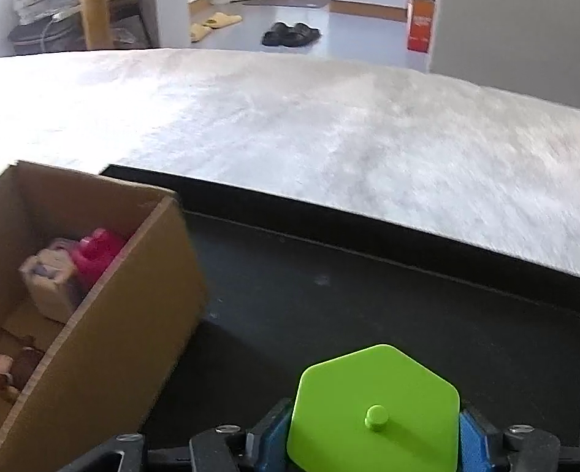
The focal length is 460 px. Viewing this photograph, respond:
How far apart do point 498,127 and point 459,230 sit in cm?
21.1

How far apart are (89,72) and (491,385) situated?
2.605 feet

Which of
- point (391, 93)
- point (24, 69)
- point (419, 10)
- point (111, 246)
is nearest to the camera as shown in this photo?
point (111, 246)

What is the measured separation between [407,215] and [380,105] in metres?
0.223

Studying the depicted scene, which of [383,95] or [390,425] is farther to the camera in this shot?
[383,95]

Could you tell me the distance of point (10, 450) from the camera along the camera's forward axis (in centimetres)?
13.8

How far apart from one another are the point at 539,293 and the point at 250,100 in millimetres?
432

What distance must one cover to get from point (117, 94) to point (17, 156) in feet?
0.591

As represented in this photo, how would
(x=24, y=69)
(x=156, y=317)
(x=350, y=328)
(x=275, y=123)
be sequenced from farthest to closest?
1. (x=24, y=69)
2. (x=275, y=123)
3. (x=350, y=328)
4. (x=156, y=317)

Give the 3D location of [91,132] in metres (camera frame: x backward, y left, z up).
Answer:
(-0.538, 0.257, 0.136)

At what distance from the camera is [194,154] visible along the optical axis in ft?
1.564

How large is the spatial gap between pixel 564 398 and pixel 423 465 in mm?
183

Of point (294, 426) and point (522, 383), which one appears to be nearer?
point (294, 426)

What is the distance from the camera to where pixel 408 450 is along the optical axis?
10.6 centimetres

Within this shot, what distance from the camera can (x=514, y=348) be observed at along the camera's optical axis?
0.843 feet

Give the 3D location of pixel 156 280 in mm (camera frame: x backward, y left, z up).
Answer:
(-221, 67, -20)

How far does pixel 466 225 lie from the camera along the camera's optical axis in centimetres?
36.8

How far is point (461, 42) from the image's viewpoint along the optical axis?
1390 mm

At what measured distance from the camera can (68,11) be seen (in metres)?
1.378

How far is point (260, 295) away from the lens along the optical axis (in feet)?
1.005

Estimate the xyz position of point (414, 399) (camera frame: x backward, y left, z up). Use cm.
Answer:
(-11.8, -3.4, -4.5)

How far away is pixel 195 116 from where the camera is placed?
55.0 cm

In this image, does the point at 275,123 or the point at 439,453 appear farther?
the point at 275,123
